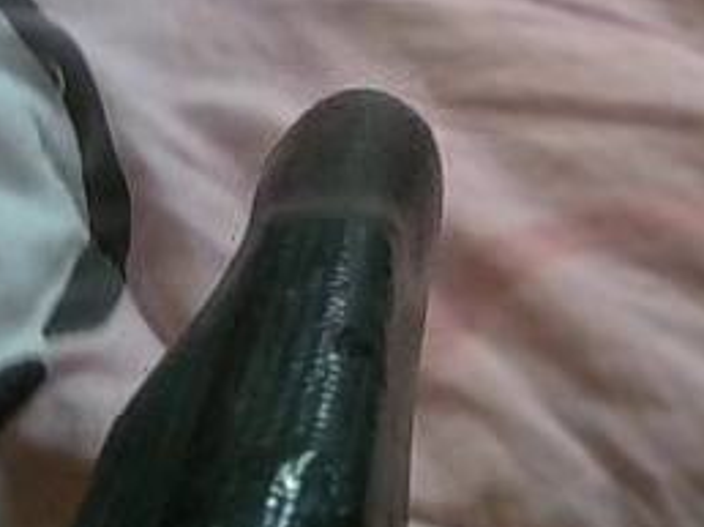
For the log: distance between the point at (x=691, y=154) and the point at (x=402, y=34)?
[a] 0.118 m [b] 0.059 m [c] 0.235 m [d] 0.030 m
[b]

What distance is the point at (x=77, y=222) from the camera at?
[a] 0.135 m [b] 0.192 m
[b]

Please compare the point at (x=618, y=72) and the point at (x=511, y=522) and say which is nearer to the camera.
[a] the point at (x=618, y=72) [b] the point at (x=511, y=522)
[b]

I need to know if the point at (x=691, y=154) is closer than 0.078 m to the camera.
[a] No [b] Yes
[a]

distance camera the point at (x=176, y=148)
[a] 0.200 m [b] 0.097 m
[a]

